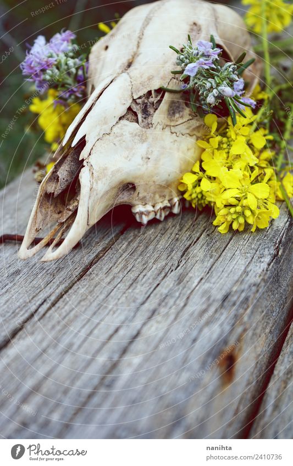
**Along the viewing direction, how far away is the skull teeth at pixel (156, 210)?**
approximately 15.7 inches

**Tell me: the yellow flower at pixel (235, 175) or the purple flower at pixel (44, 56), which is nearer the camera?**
the yellow flower

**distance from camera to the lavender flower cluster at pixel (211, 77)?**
approximately 15.1 inches

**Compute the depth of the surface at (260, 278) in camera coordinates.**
approximately 13.6 inches

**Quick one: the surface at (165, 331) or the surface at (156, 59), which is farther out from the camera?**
the surface at (156, 59)

